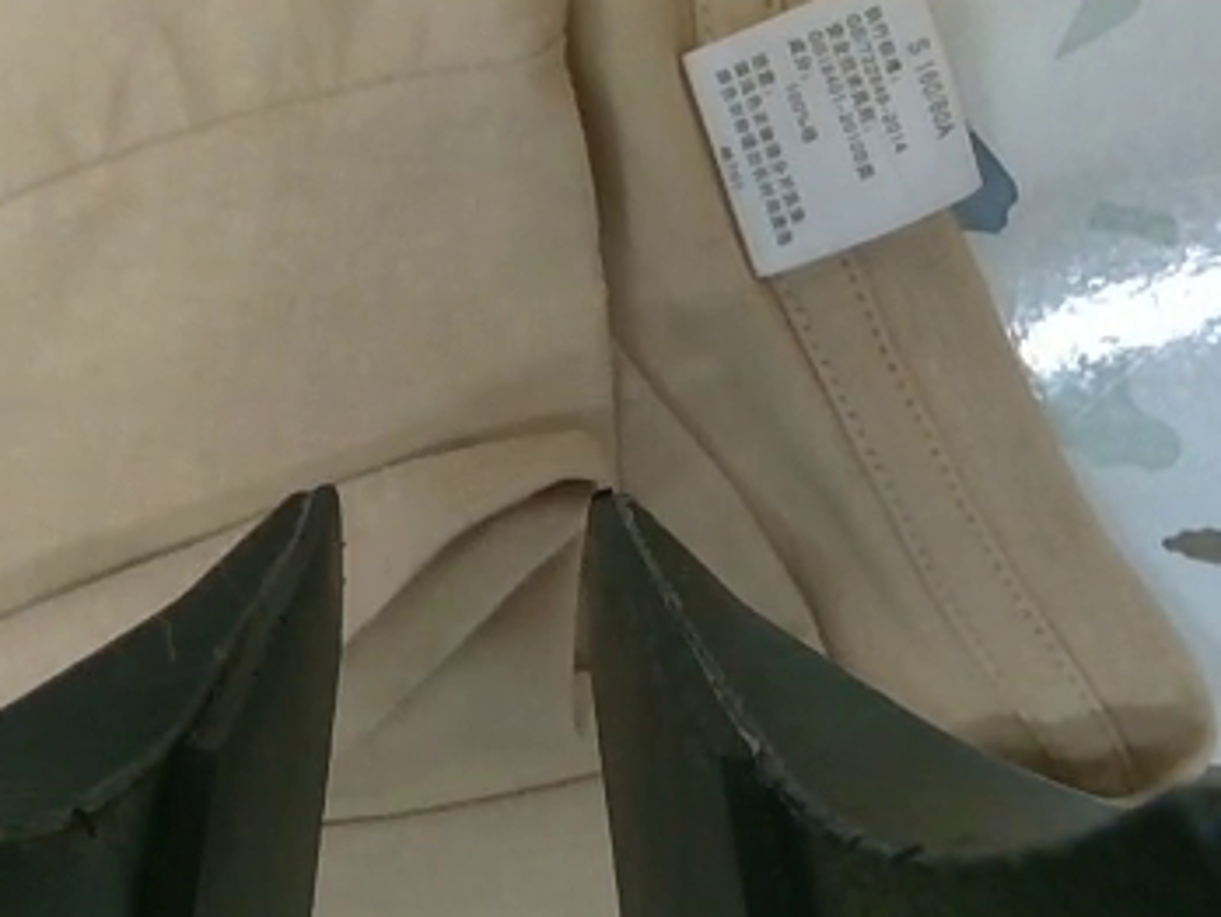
> Right or left: which way would the small white tag need to move to be horizontally centred in the frame?
Left.
> In terms of the image's left and right, which way does the small white tag go to reach the beige t-shirt at column 106, row 113?
Left.
> With fingers that open to 1cm, is the small white tag too wide for the gripper to close around it? Yes or no?
Yes.
